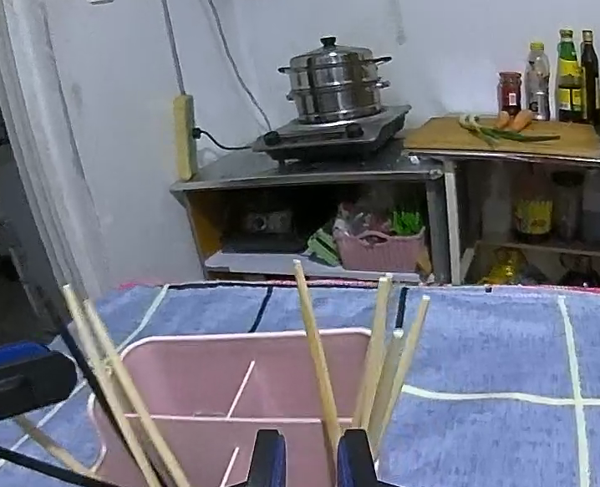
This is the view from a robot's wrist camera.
Compare the depth of the point at (2, 165) and the point at (196, 220); which is closer to the camera? Use a full sentence.
=> Of the point at (2, 165) and the point at (196, 220), the lower depth value goes to the point at (196, 220).
Compare the depth of the point at (73, 80) and the point at (442, 16); which is closer to the camera? Use a full sentence.
=> Of the point at (73, 80) and the point at (442, 16), the lower depth value goes to the point at (73, 80).
Compare the depth of the point at (438, 69) and the point at (226, 295); which is closer to the camera? Use a full sentence.
=> Of the point at (438, 69) and the point at (226, 295), the lower depth value goes to the point at (226, 295).
What is the depth value of the point at (381, 239)? Use a full sentence.
=> Looking through the camera, the point at (381, 239) is about 1.22 metres away.
